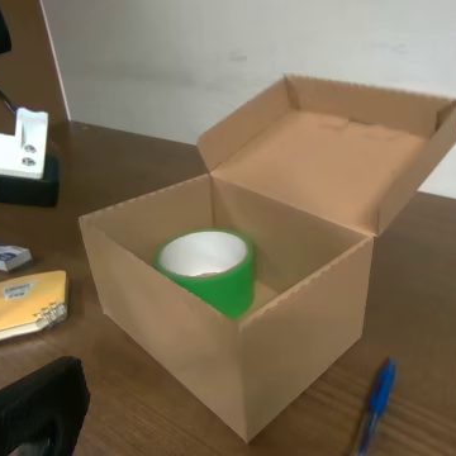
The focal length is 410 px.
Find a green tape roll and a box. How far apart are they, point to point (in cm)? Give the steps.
Green tape roll: pixel (204, 259), depth ≈ 38.4 cm
Box: pixel (322, 156), depth ≈ 40.7 cm
Difference across the image ≈ 15.0 cm
Depth difference = 40.7 − 38.4 = 2.3 cm
Straight-line distance = √(difference across the image² + depth difference²) = √(15.0² + 2.3²) = 15.2 cm
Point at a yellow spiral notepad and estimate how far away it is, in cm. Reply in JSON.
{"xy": [18, 305], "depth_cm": 36.3}
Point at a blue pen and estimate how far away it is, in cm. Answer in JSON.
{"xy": [379, 400], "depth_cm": 28.7}
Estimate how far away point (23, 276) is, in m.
0.403
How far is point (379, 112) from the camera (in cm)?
40.6
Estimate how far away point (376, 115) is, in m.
0.411
